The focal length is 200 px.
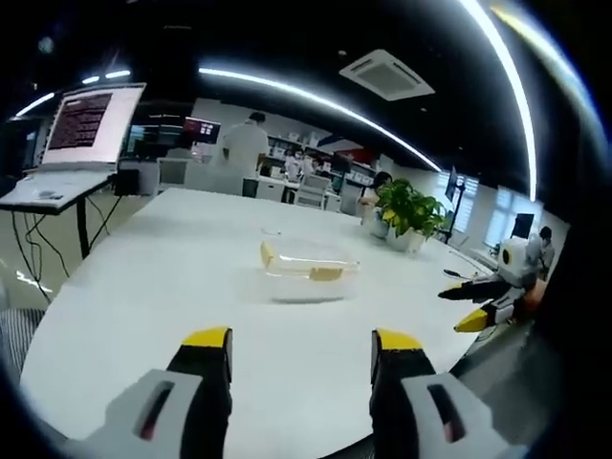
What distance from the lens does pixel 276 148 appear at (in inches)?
206.32

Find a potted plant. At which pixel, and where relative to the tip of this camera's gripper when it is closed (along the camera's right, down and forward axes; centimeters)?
[408, 212], offset (46.1, -15.8, 66.3)

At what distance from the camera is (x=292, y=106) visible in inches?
183.13

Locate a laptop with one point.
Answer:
[81,134]

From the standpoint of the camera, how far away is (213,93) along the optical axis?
3.96m

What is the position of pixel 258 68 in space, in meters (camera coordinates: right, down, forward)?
(-0.785, -2.997, 2.577)

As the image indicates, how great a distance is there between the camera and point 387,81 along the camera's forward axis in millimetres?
1874

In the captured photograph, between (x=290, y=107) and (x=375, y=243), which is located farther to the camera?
(x=290, y=107)

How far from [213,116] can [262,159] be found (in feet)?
11.02

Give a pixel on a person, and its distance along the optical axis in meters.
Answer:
(244, 149), 2.342 meters

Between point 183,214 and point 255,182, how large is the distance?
2.23 meters

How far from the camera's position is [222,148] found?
92.95 inches

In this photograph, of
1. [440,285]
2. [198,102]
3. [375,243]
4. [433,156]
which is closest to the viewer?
[440,285]

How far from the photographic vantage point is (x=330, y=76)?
8.207 ft

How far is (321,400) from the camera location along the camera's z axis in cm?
16.7

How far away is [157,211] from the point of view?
56.4 centimetres

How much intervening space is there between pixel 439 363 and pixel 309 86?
416.8 centimetres

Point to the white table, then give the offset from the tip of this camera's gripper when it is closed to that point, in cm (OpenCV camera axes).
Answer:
(172, 288), offset (-20.8, 3.2, 14.6)

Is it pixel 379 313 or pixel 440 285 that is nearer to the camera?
pixel 379 313

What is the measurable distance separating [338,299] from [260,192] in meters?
2.81

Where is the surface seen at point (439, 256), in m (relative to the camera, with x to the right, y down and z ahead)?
(0.816, 0.115, 1.006)

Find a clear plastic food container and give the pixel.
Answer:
[306,269]
